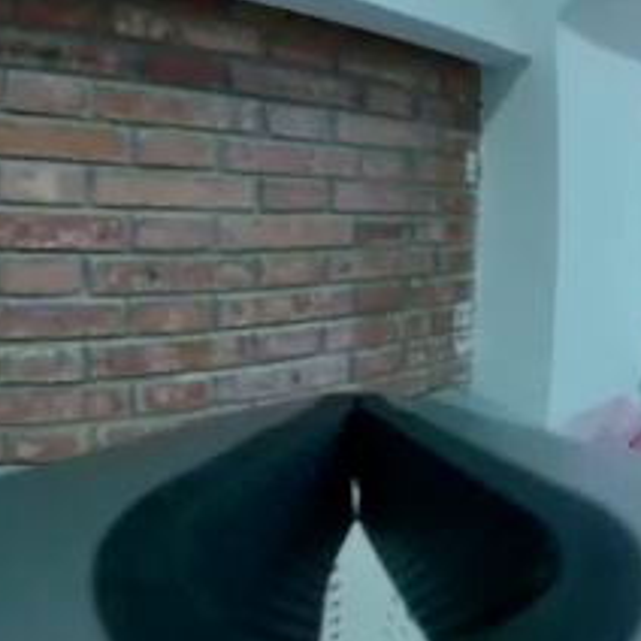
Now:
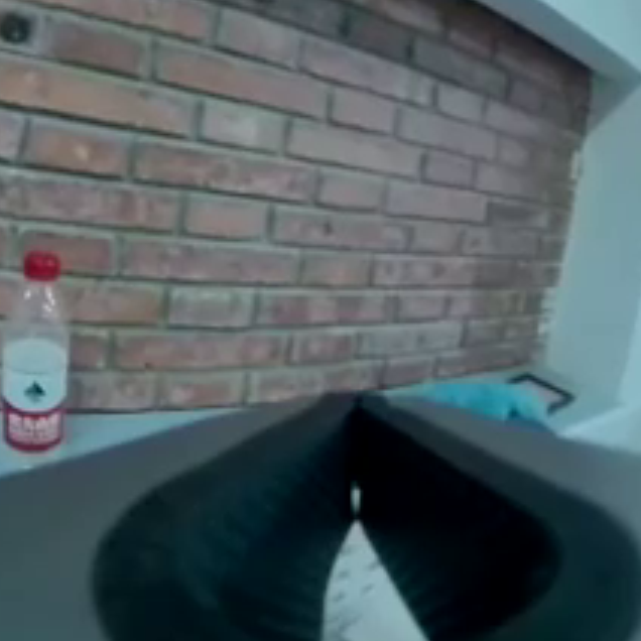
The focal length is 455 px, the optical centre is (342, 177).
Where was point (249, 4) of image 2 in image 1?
[34, 63]
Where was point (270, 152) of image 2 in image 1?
[74, 205]
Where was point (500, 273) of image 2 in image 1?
[387, 296]
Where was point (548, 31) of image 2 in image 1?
[389, 28]
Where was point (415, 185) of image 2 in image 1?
[254, 217]
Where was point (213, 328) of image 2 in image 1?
[45, 383]
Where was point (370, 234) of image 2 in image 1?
[205, 274]
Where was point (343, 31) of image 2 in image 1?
[142, 71]
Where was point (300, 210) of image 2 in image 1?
[117, 259]
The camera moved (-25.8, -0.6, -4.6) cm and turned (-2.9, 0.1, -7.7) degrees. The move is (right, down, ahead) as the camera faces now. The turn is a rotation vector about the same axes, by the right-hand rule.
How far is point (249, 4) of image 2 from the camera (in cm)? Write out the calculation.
Match in image 1: (34, 63)
Lens distortion: too large to triangulate
Depth ≈ 55.6 cm
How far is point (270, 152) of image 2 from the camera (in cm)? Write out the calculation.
Match in image 1: (74, 205)
Lens distortion: too large to triangulate
Depth ≈ 59.2 cm
